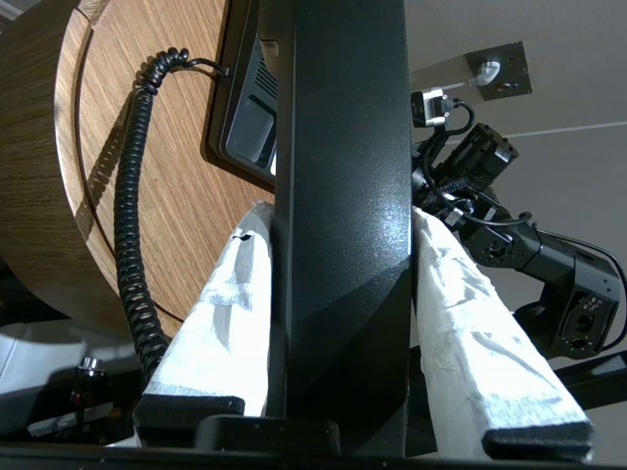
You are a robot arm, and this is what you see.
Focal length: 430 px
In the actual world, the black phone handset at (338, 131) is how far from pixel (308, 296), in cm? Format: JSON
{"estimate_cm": 4.1}
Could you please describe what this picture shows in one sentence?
Two white-wrapped gripper fingers are on either side of a long black object, with a rounded wooden surface and a coiled black cord on the left and a black robotic arm on the right.
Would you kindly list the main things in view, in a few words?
Coiled cord, desk phone, wooden surface, robotic arm, wall socket, gripper fingers
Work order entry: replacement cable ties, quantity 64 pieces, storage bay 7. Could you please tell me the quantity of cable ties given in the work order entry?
64 pieces
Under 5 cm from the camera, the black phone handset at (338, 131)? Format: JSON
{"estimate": false}
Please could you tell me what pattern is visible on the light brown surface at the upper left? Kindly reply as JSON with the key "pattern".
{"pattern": "wood grain"}
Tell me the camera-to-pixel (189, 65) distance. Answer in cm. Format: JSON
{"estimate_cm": 36.5}
